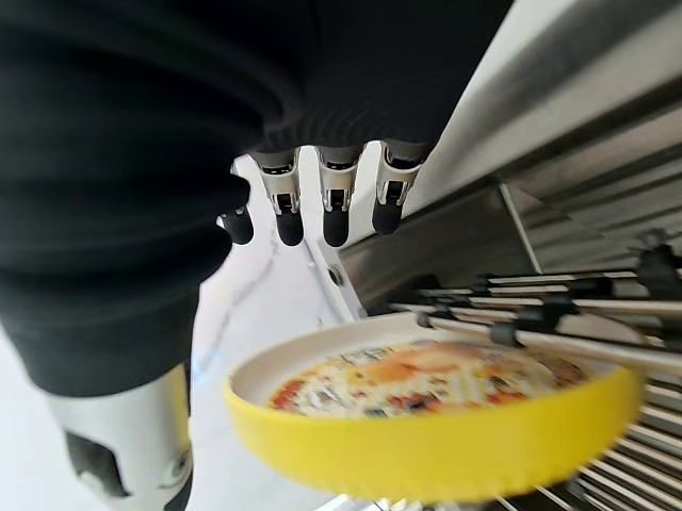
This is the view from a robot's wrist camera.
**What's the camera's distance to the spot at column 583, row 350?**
Relative to the camera, the spot at column 583, row 350 sits at a depth of 13.3 cm.

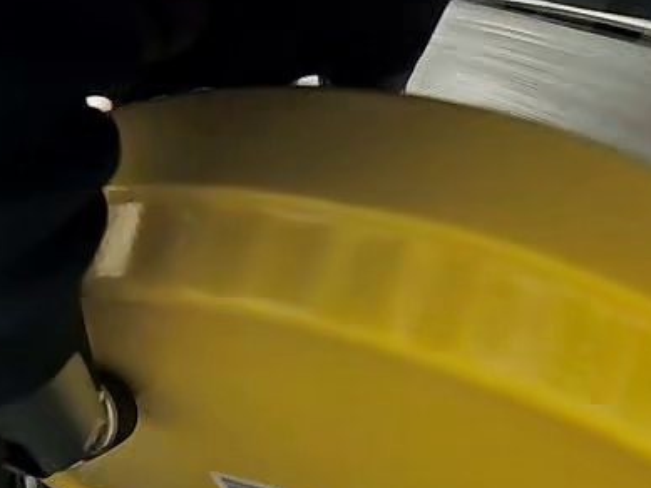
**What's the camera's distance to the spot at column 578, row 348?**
Relative to the camera, the spot at column 578, row 348 sits at a depth of 6.9 cm.

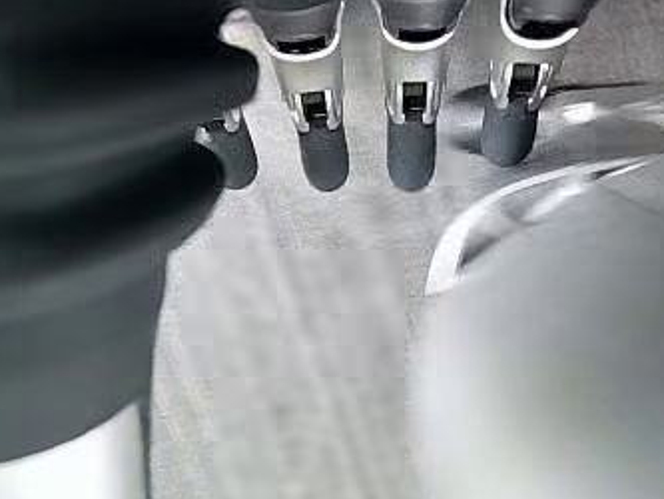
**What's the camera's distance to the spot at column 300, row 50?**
Relative to the camera, the spot at column 300, row 50 sits at a depth of 17.9 cm.

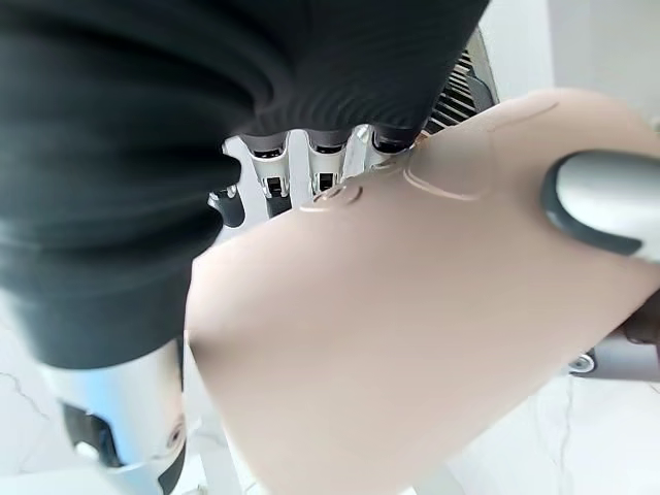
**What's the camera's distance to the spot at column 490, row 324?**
Relative to the camera, the spot at column 490, row 324 sits at a depth of 9.2 cm.

